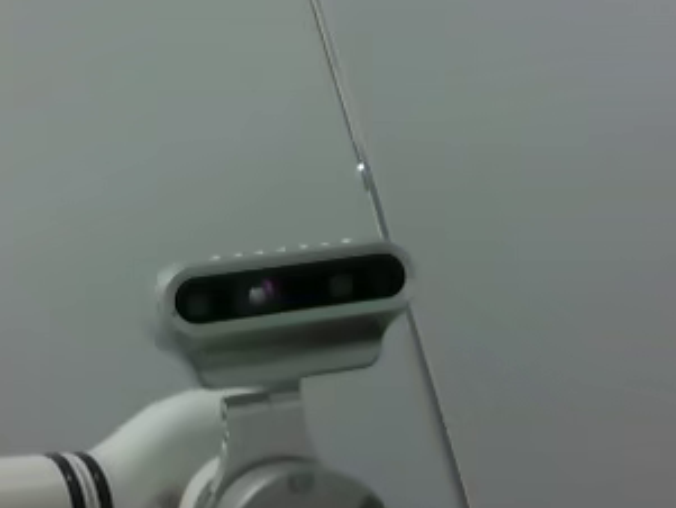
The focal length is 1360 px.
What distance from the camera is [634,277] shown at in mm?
771

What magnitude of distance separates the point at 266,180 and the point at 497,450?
195 mm

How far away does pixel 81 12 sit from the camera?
29.55 inches

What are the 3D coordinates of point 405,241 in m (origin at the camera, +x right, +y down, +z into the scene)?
(0.037, -0.007, 0.755)

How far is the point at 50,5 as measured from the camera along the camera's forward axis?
75.0 cm

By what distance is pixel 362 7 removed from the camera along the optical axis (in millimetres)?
767

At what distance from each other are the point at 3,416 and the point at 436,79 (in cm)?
30.2

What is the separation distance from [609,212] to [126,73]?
0.926 feet

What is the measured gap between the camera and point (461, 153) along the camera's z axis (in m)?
0.766

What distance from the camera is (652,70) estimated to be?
31.02 inches

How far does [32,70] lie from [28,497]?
31.7 centimetres

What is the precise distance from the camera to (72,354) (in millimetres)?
728

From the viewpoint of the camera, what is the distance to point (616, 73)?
30.88 inches

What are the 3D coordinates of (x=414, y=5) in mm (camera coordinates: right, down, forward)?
(43, -141, 771)

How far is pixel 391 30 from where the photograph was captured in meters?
0.768

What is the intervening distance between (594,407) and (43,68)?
0.357m

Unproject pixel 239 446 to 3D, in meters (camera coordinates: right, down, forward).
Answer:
(-0.038, 0.074, 0.526)

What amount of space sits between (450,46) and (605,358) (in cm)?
19.6
